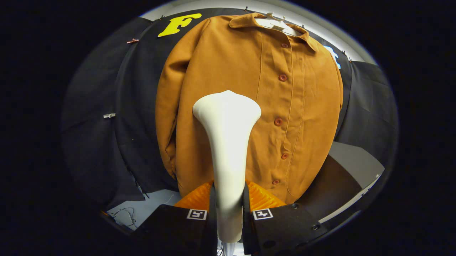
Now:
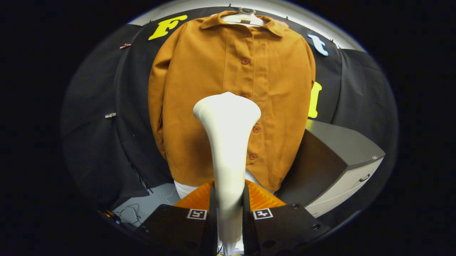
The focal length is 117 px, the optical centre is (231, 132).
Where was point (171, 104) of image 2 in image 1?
[188, 121]
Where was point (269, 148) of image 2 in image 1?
[293, 173]
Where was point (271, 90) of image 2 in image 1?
[305, 114]
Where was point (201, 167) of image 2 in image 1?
hidden
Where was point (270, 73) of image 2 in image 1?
[306, 95]
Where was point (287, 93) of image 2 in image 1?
[318, 117]
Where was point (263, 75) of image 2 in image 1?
[300, 96]
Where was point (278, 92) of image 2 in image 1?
[311, 117]
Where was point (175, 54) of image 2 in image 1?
[196, 54]
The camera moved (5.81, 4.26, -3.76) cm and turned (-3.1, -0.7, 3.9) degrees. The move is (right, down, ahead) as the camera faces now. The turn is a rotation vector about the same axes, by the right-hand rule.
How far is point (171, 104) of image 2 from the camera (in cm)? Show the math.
In image 1: (188, 121)
Lens distortion: too large to triangulate
Estimated depth ≈ 22.3 cm
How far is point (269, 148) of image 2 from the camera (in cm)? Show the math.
In image 1: (293, 173)
Lens distortion: too large to triangulate
Estimated depth ≈ 26.6 cm
